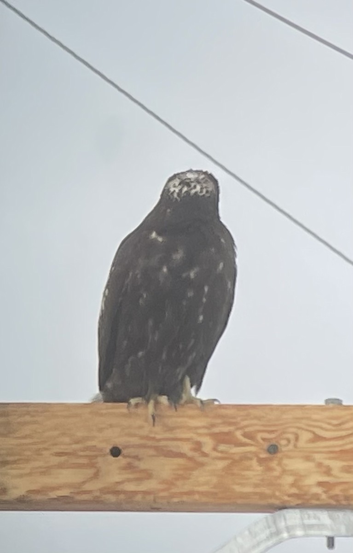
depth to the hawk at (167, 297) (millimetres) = 1735
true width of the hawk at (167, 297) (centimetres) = 18
